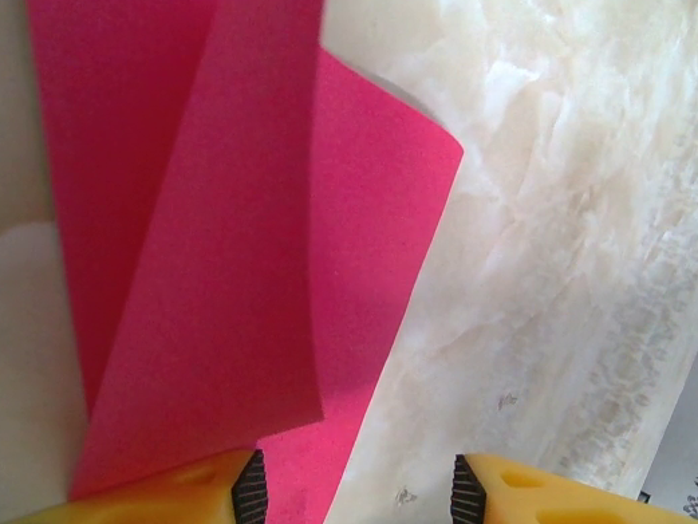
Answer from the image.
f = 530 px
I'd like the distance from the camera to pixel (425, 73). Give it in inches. 3.8 inches.
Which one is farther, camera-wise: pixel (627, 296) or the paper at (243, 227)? Pixel (627, 296).
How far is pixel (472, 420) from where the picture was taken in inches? 6.2 inches.
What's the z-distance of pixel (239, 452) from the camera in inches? 3.4 inches.
